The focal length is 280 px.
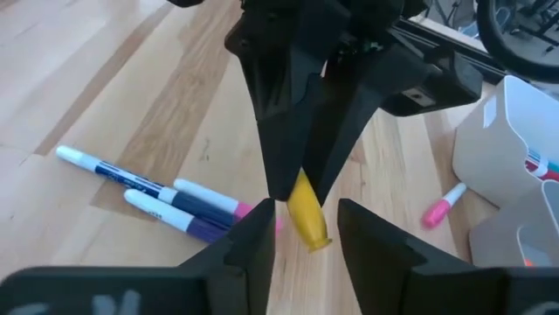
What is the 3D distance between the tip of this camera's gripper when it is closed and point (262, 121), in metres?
0.040

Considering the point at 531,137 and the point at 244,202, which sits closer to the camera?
the point at 244,202

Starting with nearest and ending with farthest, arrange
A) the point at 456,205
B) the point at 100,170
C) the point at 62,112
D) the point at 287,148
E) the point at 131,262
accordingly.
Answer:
1. the point at 287,148
2. the point at 131,262
3. the point at 100,170
4. the point at 62,112
5. the point at 456,205

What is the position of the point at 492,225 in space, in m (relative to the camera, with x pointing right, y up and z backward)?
(0.192, -0.060, -0.255)

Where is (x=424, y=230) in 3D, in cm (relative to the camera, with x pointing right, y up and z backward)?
(13.6, -6.7, -26.7)

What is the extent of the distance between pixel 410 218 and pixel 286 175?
0.671ft

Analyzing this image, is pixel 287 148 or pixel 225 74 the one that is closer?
pixel 287 148

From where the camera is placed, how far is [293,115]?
0.362ft

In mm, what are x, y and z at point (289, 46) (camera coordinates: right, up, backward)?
(3, 43, -108)

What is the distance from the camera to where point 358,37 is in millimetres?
125

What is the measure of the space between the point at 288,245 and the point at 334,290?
46mm

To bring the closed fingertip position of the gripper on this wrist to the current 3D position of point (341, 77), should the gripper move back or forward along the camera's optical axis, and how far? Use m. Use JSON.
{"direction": "forward", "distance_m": 0.020}

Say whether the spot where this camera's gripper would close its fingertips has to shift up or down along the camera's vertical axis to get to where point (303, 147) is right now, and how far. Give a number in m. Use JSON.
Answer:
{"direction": "up", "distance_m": 0.023}

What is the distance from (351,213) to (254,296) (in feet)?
0.135

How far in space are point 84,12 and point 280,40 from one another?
0.969 feet

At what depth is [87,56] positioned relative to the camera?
263mm

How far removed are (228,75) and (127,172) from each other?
0.155m

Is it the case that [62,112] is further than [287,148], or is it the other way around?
[62,112]

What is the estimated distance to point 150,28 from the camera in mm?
312

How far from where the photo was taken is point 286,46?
0.109 meters

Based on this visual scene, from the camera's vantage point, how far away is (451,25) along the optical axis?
114.47 inches

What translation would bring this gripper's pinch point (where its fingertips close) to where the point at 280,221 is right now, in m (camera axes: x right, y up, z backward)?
(-0.011, -0.031, -0.117)

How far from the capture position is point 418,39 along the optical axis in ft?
1.618

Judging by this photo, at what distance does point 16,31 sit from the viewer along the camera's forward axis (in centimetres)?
25.3

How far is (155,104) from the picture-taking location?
0.255 metres

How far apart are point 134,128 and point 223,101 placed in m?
0.086

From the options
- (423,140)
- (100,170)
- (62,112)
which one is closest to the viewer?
(100,170)
